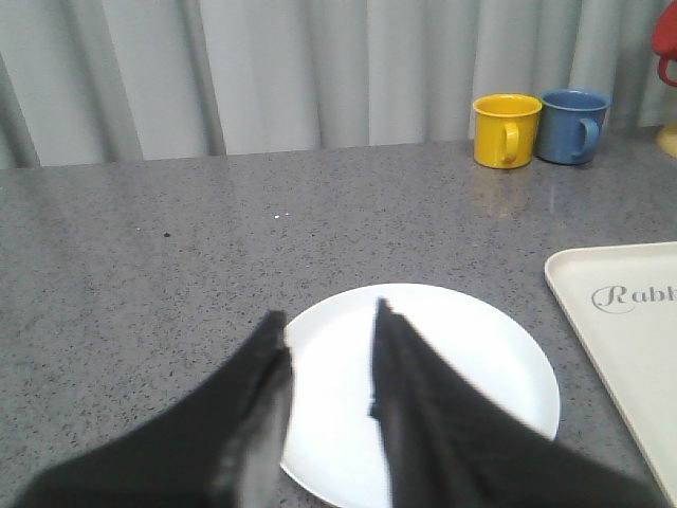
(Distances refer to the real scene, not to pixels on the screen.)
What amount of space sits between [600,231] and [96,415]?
443 mm

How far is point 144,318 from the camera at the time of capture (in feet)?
1.40

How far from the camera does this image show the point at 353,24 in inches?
25.07

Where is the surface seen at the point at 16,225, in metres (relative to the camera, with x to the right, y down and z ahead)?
(-0.362, -0.005, 0.587)

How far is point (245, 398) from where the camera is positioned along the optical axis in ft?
0.26

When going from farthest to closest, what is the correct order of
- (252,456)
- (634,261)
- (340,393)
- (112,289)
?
(112,289)
(634,261)
(340,393)
(252,456)

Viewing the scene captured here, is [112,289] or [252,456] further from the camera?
[112,289]

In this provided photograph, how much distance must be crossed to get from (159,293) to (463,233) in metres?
0.29

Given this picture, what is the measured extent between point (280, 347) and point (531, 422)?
25.8 centimetres

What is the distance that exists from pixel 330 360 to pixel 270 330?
27.1 cm

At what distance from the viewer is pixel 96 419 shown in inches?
13.44

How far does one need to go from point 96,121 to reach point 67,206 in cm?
15.4

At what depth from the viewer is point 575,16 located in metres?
0.63

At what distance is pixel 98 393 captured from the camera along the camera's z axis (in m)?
0.36

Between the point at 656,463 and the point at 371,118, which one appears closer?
the point at 656,463

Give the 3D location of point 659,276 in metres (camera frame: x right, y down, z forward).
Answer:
(0.255, 0.037, 0.416)

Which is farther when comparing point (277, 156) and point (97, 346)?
point (277, 156)

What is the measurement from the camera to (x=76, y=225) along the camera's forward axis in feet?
1.89

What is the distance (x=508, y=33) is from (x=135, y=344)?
1.755 feet

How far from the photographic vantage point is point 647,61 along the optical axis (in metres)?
0.66

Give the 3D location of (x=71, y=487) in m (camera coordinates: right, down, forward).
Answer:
(-0.029, 0.028, 0.056)

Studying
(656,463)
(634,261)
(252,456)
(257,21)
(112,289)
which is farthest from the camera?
(257,21)

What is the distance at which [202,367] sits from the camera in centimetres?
37.5
